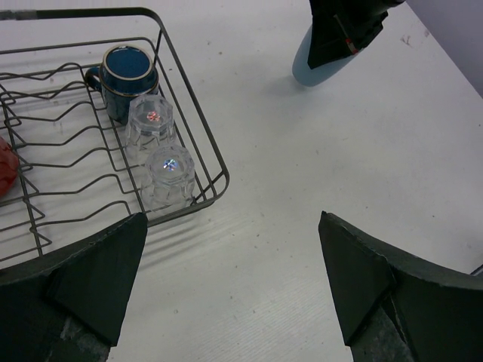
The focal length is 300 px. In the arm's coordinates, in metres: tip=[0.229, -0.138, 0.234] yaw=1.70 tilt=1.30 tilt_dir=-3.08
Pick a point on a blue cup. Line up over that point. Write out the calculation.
Blue cup: pixel (126, 75)
Spot straight below the gripper: (191, 284)
Gap right in the picture ≈ -0.093 m
Gap up in the picture ≈ 0.197 m
Picture right, in the arm's axes = (cos(yaw), sin(yaw)) = (cos(1.70), sin(1.70)) = (-0.129, 0.992)
Picture up, in the arm's axes = (-sin(yaw), cos(yaw)) = (-0.992, -0.129)
Move = gap right × picture right + gap up × picture up = -0.093 × (-0.129, 0.992) + 0.197 × (-0.992, -0.129) = (-0.183, -0.118) m
Goal = tip + move = (0.229, -0.138) + (-0.183, -0.118) = (0.046, -0.256) m
Length of the move = √((-0.183)² + (-0.118)²) = 0.218 m
Already lined up (within 0.02 m)? 0.218 ≥ 0.02, so no
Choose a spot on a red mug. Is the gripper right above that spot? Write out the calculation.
Red mug: pixel (9, 161)
Spot straight below the gripper: (191, 284)
Gap right in the picture ≈ -0.203 m
Gap up in the picture ≈ 0.113 m
Picture right, in the arm's axes = (cos(yaw), sin(yaw)) = (cos(1.70), sin(1.70)) = (-0.129, 0.992)
Picture up, in the arm's axes = (-sin(yaw), cos(yaw)) = (-0.992, -0.129)
Move = gap right × picture right + gap up × picture up = -0.203 × (-0.129, 0.992) + 0.113 × (-0.992, -0.129) = (-0.086, -0.216) m
Goal = tip + move = (0.229, -0.138) + (-0.086, -0.216) = (0.143, -0.354) m
Length of the move = √((-0.086)² + (-0.216)²) = 0.232 m
Lined up (within 0.02 m)? 0.232 ≥ 0.02, so no
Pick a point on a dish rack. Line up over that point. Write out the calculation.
Dish rack: pixel (76, 186)
Spot straight below the gripper: (191, 284)
Gap right in the picture ≈ -0.146 m
Gap up in the picture ≈ 0.108 m
Picture right, in the arm's axes = (cos(yaw), sin(yaw)) = (cos(1.70), sin(1.70)) = (-0.129, 0.992)
Picture up, in the arm's axes = (-sin(yaw), cos(yaw)) = (-0.992, -0.129)
Move = gap right × picture right + gap up × picture up = -0.146 × (-0.129, 0.992) + 0.108 × (-0.992, -0.129) = (-0.088, -0.159) m
Goal = tip + move = (0.229, -0.138) + (-0.088, -0.159) = (0.141, -0.297) m
Length of the move = √((-0.088)² + (-0.159)²) = 0.182 m
Already lined up (within 0.02 m)? 0.182 ≥ 0.02, so no
